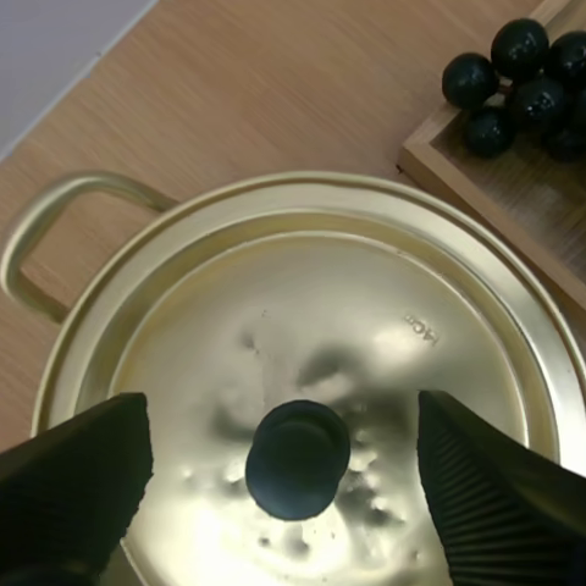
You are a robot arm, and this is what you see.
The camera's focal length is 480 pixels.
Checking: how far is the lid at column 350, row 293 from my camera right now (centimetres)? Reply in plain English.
The distance between the lens and the lid at column 350, row 293 is 14.9 centimetres.
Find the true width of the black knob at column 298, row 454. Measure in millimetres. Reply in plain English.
The span of the black knob at column 298, row 454 from edge to edge is 25 millimetres.
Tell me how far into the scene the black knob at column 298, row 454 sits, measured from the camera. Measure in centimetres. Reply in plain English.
The black knob at column 298, row 454 lies at roughly 11.6 centimetres from the camera.
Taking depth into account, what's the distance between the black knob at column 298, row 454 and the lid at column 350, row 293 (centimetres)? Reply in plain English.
The lid at column 350, row 293 lies at a distance from the black knob at column 298, row 454 of about 5.3 centimetres.
